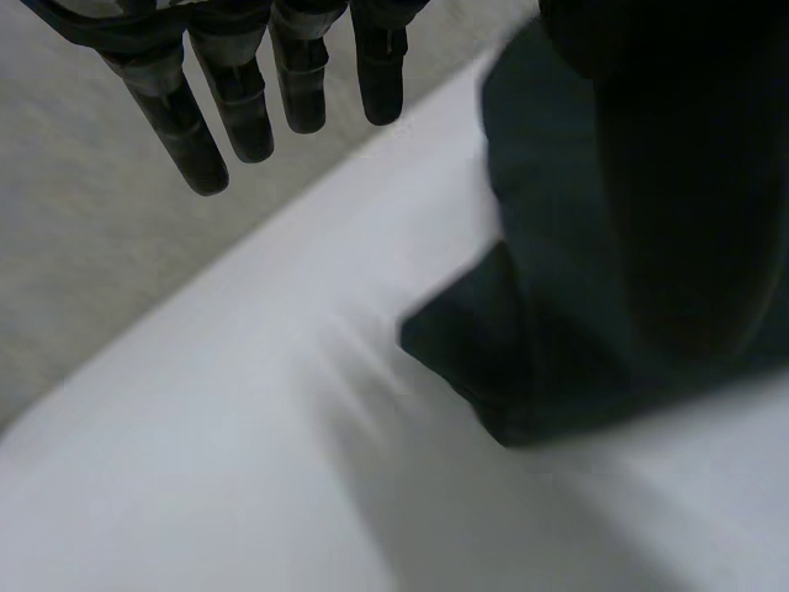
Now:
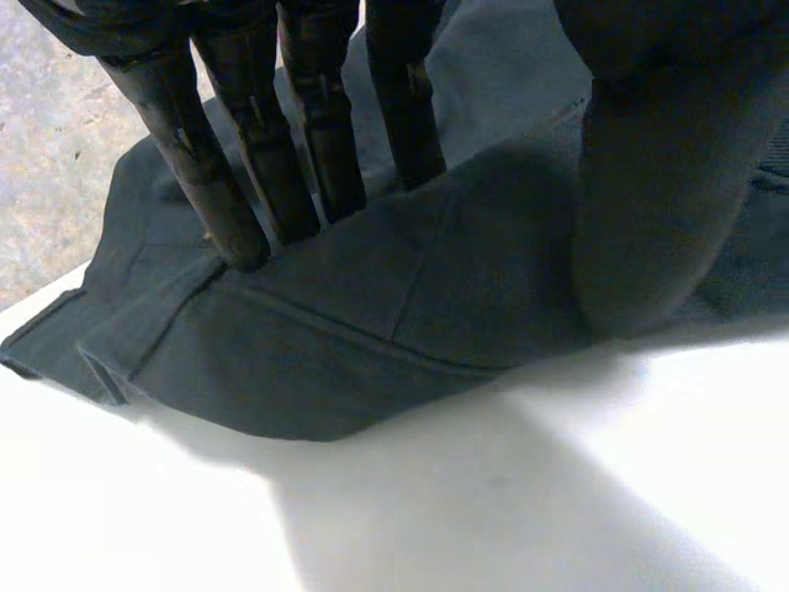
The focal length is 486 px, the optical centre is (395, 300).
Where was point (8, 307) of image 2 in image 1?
[131, 327]
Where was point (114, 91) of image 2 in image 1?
hidden
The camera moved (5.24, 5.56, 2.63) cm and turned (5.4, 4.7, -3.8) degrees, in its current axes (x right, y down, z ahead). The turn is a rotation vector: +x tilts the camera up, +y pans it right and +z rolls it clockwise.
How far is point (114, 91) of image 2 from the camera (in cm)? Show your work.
Same point in image 1: hidden, so can't triangulate
Depth ≈ 51.8 cm
